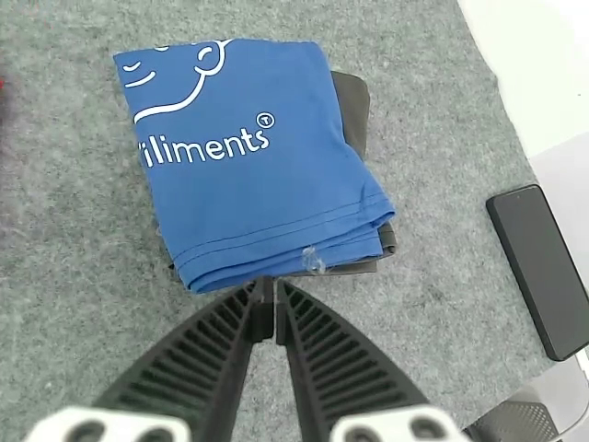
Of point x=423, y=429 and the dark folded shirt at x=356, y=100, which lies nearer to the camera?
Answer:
point x=423, y=429
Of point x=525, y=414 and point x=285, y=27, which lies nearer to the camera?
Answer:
point x=285, y=27
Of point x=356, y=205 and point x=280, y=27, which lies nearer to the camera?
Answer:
point x=356, y=205
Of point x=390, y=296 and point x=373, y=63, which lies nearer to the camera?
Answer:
point x=390, y=296
